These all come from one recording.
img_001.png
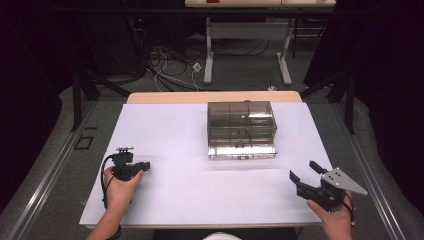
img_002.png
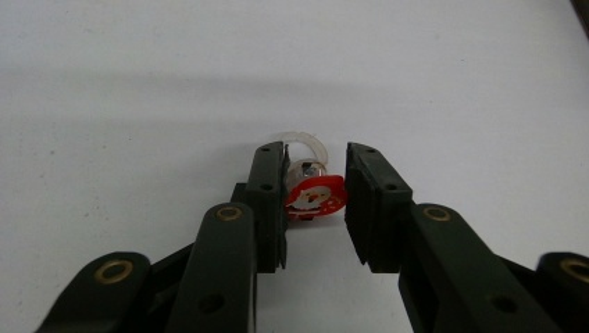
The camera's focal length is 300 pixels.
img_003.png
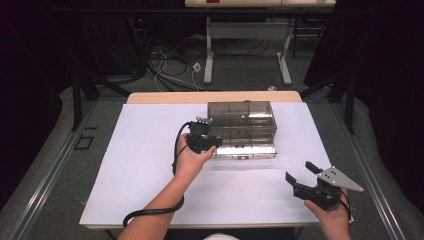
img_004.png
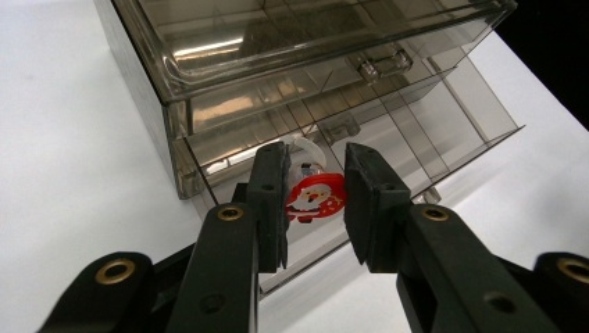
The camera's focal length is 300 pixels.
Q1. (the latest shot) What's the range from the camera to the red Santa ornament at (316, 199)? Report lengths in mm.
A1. 109 millimetres

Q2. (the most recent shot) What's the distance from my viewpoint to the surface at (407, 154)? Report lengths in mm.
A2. 255 millimetres

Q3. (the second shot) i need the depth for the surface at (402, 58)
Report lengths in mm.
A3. 150 millimetres

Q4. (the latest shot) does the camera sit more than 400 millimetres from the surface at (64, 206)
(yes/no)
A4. no

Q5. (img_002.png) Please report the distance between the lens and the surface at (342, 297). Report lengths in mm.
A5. 108 millimetres

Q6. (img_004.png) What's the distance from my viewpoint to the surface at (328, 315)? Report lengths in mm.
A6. 183 millimetres

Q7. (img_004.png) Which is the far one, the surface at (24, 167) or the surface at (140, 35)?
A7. the surface at (24, 167)

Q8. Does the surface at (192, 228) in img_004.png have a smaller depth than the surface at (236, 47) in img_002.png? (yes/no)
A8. no

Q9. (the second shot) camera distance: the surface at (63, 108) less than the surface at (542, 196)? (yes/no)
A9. yes

